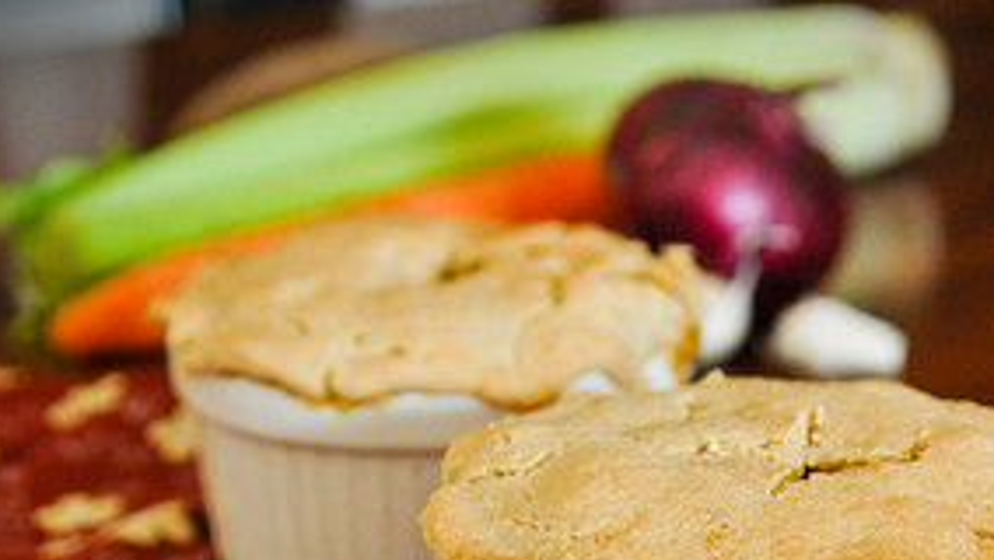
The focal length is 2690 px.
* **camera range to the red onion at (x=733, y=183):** 62 cm.
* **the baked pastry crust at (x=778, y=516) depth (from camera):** 41 cm.
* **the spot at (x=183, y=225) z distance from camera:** 70 cm.
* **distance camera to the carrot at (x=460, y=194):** 70 cm.
